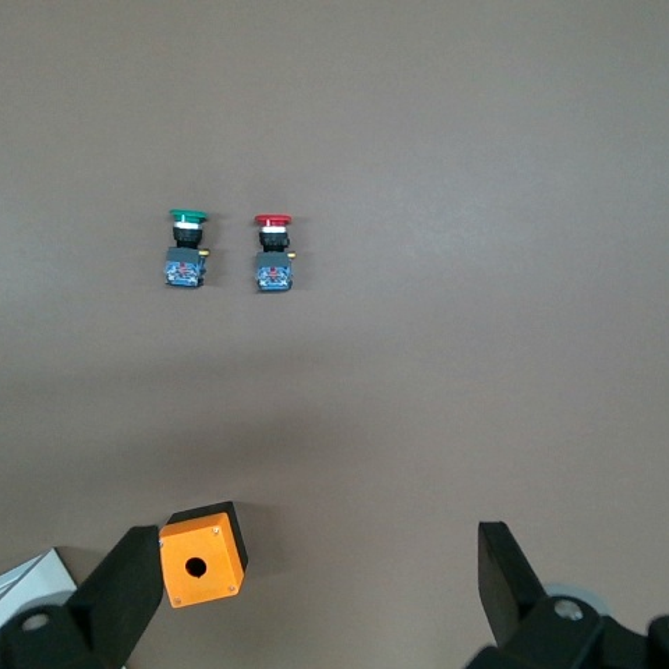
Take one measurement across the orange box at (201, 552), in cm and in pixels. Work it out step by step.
Real span ≈ 9.6 cm
Endpoints: (192, 510), (212, 600)
Span in pixels = √((212 − 192)² + (600 − 510)²) = 92 px
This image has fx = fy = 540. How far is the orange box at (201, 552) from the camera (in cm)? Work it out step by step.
Depth = focal length × real span ÷ span in pixels = 540 × 9.6 ÷ 92 = 56.3 cm
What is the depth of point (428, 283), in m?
0.590
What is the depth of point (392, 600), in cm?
63.1
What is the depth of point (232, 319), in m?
0.590
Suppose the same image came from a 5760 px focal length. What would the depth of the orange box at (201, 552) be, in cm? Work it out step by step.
Depth = focal length × real span ÷ span in pixels = 5760 × 9.6 ÷ 92 = 601.0 cm
